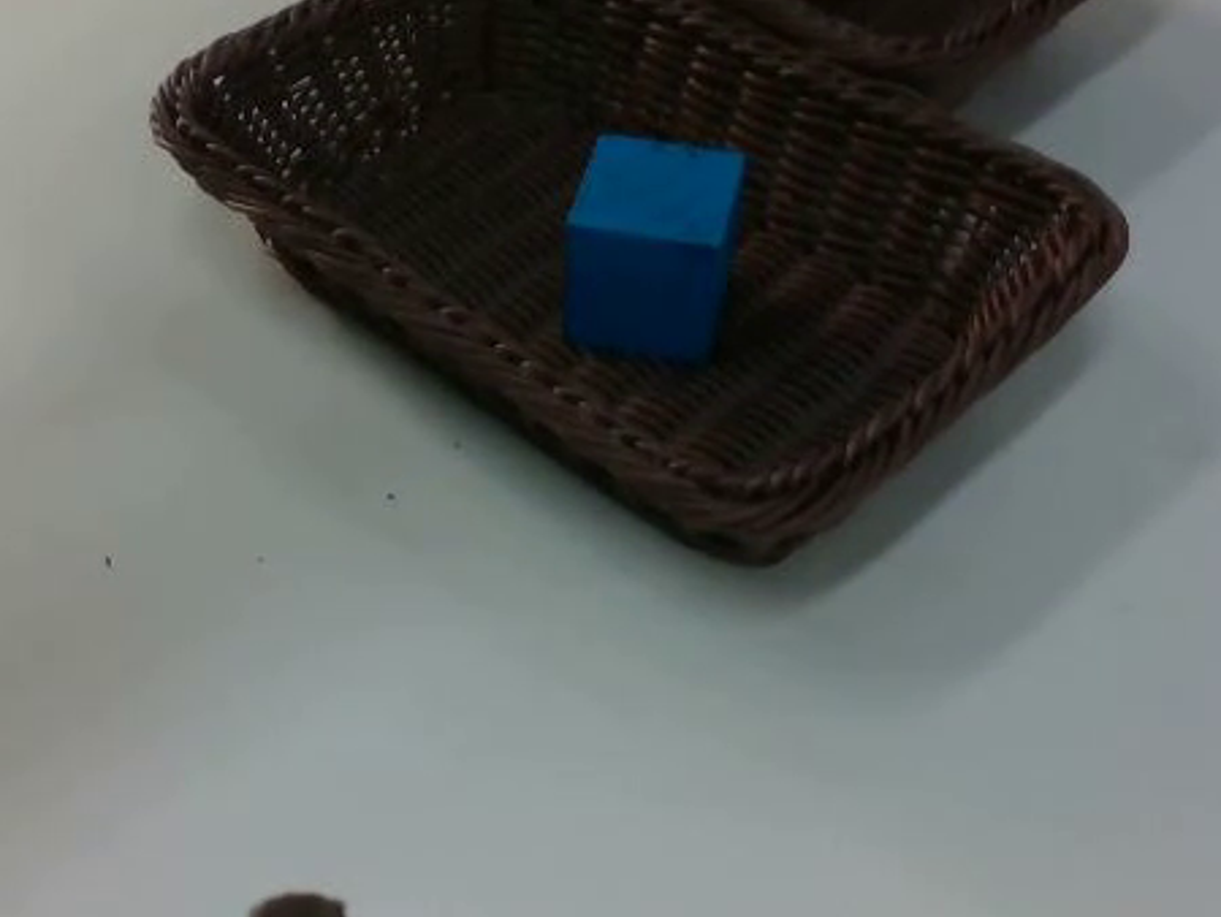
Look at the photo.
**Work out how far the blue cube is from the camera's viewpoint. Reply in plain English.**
The blue cube is at a depth of 0.522 meters.

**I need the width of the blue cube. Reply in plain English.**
A gripper closing on the blue cube needs an opening of about 0.052 meters.

